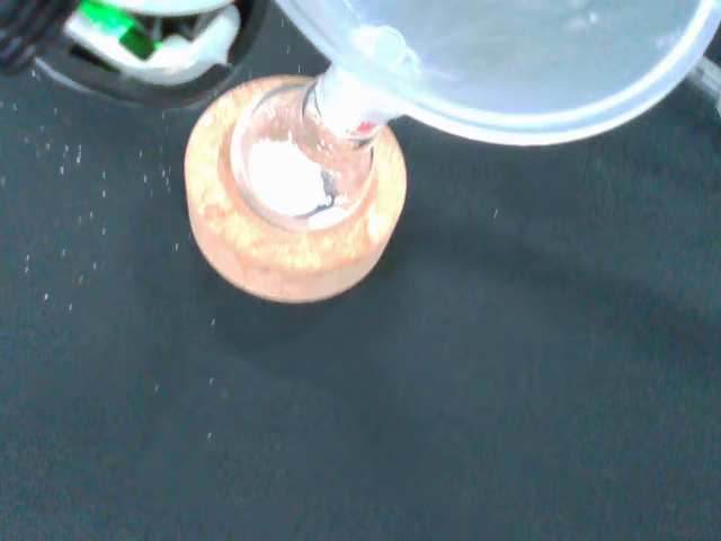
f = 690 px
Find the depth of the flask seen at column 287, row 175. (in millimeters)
230 mm
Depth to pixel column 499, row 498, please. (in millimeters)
243 mm
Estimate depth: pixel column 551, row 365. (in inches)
10.5 in
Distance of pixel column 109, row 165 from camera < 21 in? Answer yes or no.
yes
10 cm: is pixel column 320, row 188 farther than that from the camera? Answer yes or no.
yes
